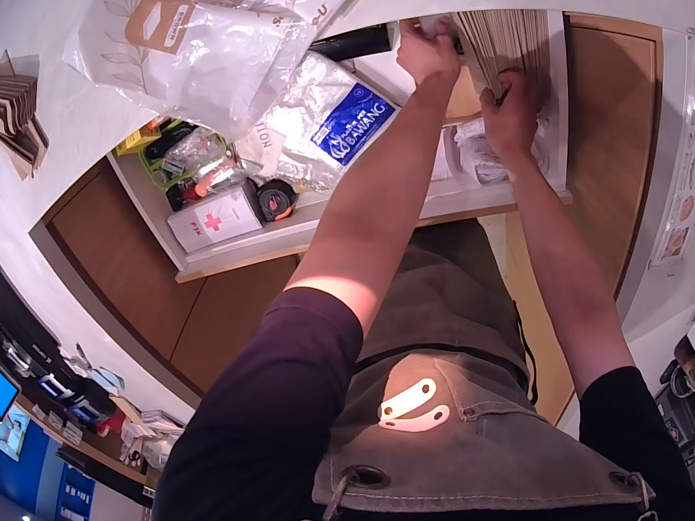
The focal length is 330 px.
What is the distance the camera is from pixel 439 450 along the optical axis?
19.0 cm

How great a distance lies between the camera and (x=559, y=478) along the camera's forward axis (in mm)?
137

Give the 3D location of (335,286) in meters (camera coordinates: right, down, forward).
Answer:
(-0.008, 0.018, 0.232)

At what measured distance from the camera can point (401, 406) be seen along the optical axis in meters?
0.28

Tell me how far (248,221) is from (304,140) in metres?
0.21

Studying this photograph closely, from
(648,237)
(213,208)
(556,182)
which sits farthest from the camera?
(213,208)

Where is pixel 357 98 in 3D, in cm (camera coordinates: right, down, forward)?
(0.7, -27.1, 50.2)

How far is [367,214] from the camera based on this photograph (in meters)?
0.28

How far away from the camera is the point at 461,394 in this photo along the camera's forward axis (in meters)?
0.24

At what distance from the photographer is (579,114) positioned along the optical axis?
42.3 centimetres

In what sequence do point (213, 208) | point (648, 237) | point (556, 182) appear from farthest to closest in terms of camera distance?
point (213, 208), point (556, 182), point (648, 237)

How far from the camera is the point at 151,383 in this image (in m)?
0.53

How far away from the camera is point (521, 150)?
0.39m

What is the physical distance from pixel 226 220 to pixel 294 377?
55.8 centimetres

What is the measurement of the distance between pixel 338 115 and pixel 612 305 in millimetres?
497

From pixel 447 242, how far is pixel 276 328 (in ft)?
1.49

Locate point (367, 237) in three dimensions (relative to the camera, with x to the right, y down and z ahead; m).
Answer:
(0.017, -0.019, 0.274)

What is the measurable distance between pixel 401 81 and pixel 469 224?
30.9 centimetres

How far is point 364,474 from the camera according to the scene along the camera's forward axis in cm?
15.8

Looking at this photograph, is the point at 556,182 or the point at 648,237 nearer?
the point at 648,237

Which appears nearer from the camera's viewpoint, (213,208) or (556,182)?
(556,182)

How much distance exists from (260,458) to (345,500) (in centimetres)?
4.8
